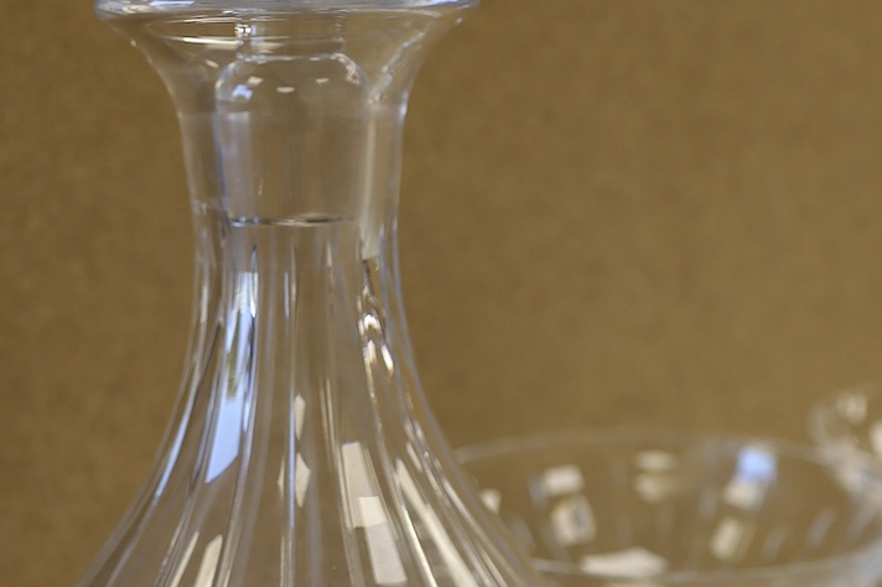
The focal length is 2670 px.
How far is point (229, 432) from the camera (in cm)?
51.4
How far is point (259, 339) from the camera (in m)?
0.51
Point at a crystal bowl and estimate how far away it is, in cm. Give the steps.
Position in the image: (689, 545)
Endpoints: (483, 498), (881, 569)
Span in pixels = √((881 - 483)² + (569 - 498)²) = 404 px
Real span ≈ 10.8 cm
Depth = focal length · real span / span in pixels = 2670 · 10.8 / 404 = 71.4 cm
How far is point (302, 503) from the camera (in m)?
0.51
